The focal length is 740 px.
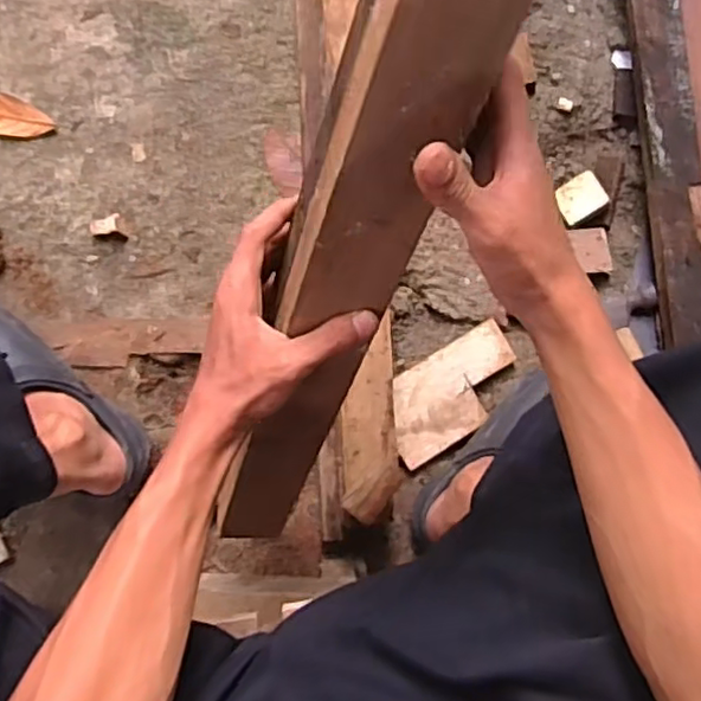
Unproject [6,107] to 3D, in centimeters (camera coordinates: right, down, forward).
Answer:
(-37.7, -27.1, 87.0)

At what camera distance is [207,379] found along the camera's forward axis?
0.486 metres

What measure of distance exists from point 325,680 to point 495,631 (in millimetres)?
113

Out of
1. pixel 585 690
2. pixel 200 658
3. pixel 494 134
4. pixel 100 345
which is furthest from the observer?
pixel 100 345

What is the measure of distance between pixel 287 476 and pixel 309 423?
0.256 ft

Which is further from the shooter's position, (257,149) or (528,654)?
(257,149)

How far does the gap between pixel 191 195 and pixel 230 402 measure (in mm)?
467

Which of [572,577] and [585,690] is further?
[572,577]

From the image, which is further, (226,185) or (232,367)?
(226,185)

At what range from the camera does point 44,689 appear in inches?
16.32

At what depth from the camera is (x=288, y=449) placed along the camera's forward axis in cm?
59.4

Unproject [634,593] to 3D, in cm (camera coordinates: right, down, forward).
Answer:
(15.1, 12.9, 38.2)

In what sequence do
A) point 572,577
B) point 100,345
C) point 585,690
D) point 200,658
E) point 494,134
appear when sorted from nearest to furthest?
point 494,134
point 585,690
point 572,577
point 200,658
point 100,345

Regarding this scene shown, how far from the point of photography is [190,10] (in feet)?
2.912

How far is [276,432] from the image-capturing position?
1.886 ft

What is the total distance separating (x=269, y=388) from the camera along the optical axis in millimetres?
472

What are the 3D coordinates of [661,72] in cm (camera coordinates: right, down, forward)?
(36.6, -32.6, 83.5)

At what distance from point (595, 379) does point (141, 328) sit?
60.7 cm

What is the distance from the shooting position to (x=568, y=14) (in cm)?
91.6

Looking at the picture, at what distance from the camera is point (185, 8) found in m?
0.887

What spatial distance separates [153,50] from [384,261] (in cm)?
59.7

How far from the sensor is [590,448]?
391mm

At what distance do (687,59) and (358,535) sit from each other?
2.277 ft
